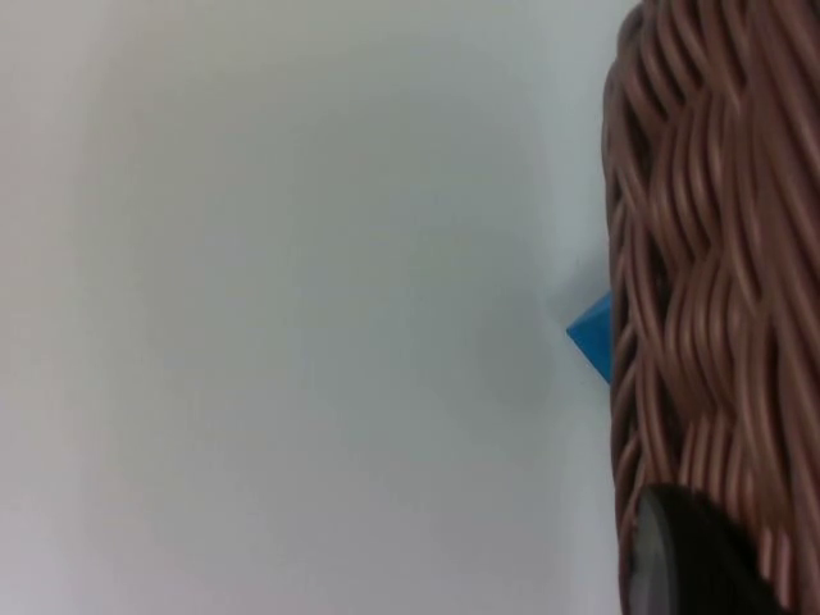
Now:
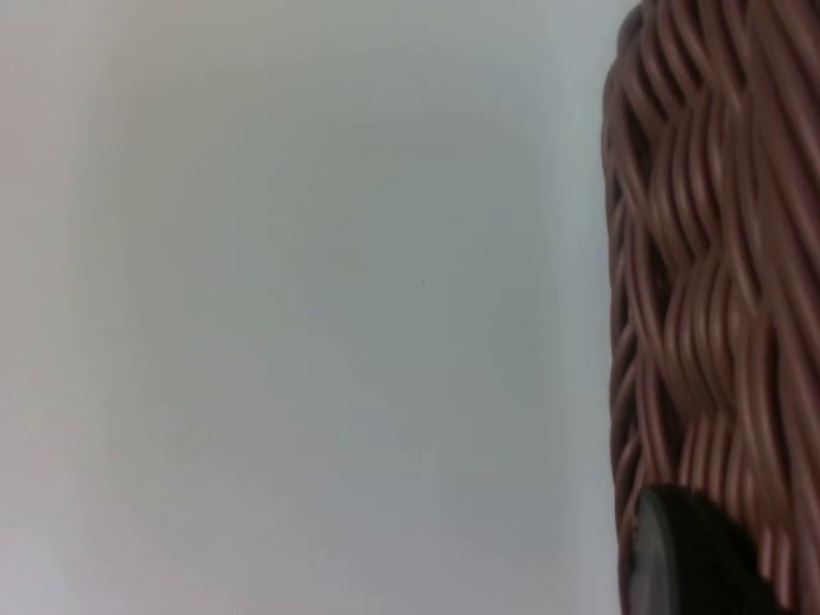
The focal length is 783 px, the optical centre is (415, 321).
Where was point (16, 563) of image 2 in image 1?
[9, 571]
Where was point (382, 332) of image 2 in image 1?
[380, 346]
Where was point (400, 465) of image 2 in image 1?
[395, 479]
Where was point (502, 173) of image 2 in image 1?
[502, 190]
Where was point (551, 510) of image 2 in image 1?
[546, 527]
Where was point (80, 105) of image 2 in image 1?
[84, 115]
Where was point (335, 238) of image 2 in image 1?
[335, 252]
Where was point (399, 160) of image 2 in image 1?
[399, 176]
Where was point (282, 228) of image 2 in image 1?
[283, 241]
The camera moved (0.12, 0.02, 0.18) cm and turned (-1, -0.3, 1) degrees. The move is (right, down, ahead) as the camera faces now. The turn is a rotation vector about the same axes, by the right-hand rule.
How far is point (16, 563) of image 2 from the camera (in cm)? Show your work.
Same point in image 1: (9, 571)
Lens distortion: small
Corrected for the turn = (9, 571) rotated by (1, 0.3, -1) degrees = (21, 562)
Disparity in x = 21 − 16 = 5 px, too small to triangulate
Estimated depth ≈ 32.2 cm
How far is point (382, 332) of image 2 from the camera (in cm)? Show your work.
Same point in image 1: (380, 346)
Lens distortion: small
Corrected for the turn = (380, 346) rotated by (1, 0.3, -1) degrees = (384, 333)
Disparity in x = 384 − 382 = 2 px, too small to triangulate
Estimated depth ≈ 38.9 cm
